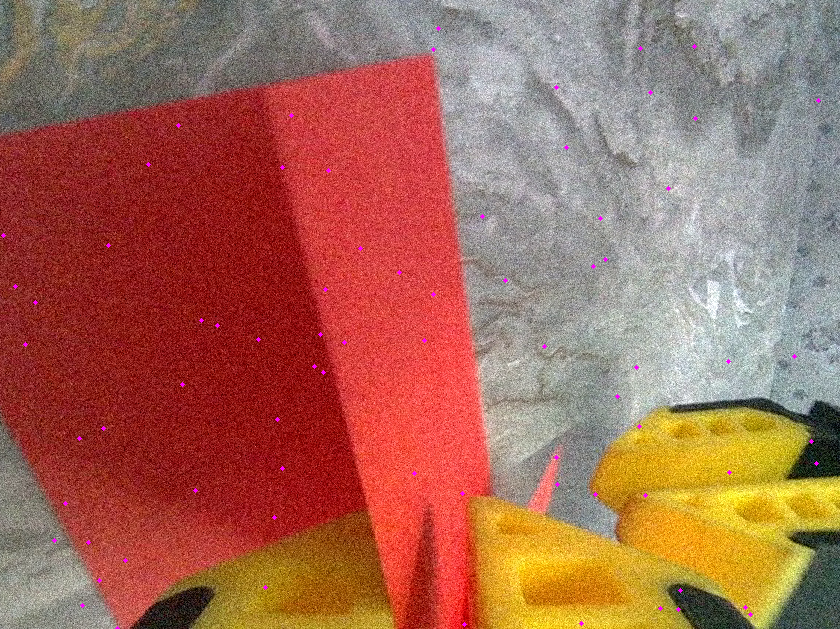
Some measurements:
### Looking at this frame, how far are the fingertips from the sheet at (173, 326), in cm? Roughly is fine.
5 cm

